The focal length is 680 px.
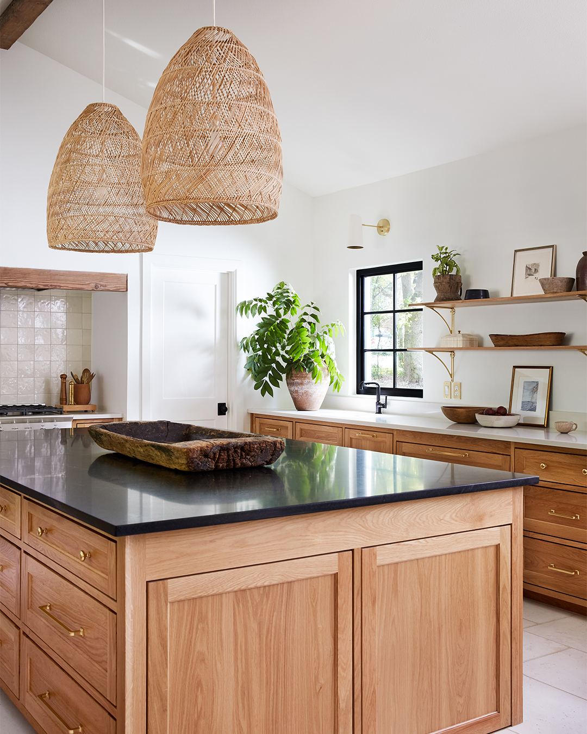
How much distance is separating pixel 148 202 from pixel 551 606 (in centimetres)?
299

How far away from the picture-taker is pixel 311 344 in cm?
536

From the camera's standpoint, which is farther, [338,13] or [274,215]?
[338,13]

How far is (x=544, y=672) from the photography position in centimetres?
278

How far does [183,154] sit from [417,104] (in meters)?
2.78

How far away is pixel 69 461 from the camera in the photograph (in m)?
2.53

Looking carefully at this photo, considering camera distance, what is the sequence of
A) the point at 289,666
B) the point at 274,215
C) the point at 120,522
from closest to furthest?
1. the point at 120,522
2. the point at 289,666
3. the point at 274,215

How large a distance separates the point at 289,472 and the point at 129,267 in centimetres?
336

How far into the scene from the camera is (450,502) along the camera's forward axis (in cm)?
207

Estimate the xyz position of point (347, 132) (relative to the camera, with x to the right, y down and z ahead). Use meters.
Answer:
(0.38, -1.66, 4.78)

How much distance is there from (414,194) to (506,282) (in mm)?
1100

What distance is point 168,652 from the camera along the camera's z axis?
1611mm

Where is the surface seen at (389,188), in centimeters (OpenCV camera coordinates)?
(74, -137, 520)

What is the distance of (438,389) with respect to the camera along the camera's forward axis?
4.83 meters

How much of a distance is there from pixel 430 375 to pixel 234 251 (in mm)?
1966

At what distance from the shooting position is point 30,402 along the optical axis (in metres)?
5.40

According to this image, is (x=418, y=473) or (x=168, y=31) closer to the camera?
(x=418, y=473)

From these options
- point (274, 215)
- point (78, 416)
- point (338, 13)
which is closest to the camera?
point (274, 215)

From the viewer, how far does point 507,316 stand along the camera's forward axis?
432 cm

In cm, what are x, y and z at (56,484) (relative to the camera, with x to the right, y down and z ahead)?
(-72, 35, 204)

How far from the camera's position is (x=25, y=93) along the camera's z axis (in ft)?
15.9

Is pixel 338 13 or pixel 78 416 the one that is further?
pixel 78 416

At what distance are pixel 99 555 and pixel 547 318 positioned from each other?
3197 mm
